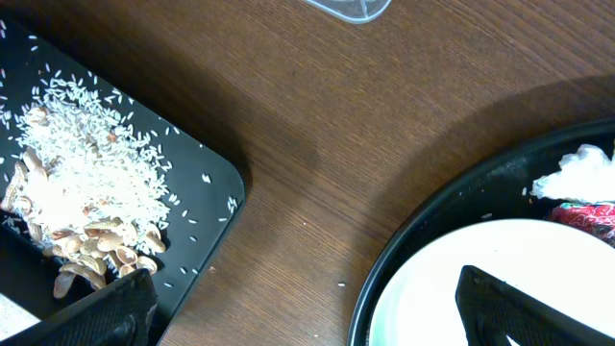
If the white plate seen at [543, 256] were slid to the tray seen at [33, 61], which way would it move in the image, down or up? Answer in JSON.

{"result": "up"}

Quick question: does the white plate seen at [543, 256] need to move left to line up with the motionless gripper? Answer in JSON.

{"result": true}

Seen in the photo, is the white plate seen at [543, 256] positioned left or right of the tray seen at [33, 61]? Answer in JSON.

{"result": "right"}

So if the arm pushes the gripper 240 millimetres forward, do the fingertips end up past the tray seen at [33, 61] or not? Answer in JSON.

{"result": true}

